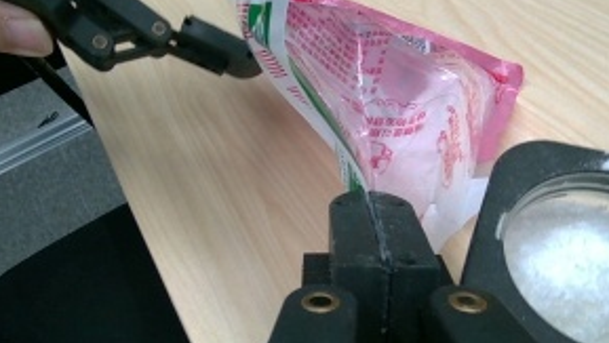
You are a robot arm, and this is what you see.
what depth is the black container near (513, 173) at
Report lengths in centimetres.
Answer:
14.3 cm
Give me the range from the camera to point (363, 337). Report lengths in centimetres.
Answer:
7.9 cm
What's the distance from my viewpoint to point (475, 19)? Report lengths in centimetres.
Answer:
31.4 cm
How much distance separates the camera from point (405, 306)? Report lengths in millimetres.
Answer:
78 mm
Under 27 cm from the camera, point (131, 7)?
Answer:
yes
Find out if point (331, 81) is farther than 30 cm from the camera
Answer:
no
